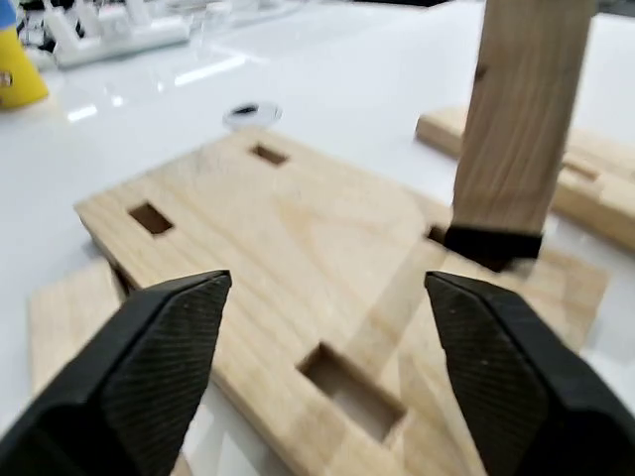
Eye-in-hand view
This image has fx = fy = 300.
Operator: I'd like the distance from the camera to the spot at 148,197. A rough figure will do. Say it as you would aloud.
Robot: eighteen centimetres
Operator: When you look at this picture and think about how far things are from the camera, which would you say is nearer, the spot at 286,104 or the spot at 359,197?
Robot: the spot at 359,197
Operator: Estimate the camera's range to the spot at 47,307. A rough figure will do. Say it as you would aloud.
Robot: thirteen centimetres
